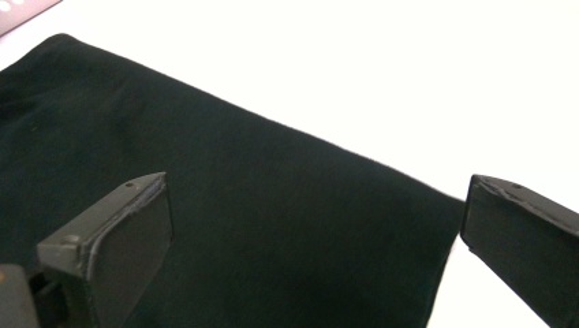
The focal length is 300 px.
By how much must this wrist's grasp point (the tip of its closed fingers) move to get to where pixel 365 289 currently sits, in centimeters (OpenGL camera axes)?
(3.2, -6.1, -4.6)

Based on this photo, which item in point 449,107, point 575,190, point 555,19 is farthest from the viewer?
point 555,19

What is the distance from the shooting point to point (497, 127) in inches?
8.38

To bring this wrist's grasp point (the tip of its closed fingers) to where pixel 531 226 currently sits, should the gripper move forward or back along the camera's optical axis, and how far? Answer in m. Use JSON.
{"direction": "back", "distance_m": 0.044}

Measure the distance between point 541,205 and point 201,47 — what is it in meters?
0.285

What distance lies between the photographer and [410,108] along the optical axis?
22.7 cm

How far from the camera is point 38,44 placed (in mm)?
280

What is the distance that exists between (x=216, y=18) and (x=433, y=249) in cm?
29.2

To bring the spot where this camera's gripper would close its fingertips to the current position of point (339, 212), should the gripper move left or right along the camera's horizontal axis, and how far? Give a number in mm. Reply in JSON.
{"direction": "right", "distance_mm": 22}

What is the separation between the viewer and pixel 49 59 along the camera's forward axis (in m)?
0.270

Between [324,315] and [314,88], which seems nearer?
[324,315]

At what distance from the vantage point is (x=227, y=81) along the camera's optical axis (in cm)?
25.6

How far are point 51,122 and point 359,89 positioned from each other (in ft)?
0.811

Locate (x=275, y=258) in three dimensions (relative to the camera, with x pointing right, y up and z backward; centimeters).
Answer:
(-0.8, -5.4, -16.8)

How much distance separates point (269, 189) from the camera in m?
0.192

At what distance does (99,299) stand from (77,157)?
7.85 inches

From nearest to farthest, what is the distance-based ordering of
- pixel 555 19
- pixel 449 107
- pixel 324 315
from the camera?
pixel 324 315 < pixel 449 107 < pixel 555 19

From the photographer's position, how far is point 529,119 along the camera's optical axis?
21.5 centimetres

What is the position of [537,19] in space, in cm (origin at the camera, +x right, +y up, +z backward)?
(23.0, 13.3, -27.3)

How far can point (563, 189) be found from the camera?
0.185 metres

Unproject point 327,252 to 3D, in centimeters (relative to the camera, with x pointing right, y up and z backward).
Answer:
(2.2, -5.0, -16.8)

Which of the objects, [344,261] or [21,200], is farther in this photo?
[21,200]

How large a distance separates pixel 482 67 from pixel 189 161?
248 mm

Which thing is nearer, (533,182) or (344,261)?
(344,261)

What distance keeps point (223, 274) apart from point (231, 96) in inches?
5.60

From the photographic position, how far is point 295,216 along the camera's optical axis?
179 millimetres

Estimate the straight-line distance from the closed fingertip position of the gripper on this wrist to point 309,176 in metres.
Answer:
0.083
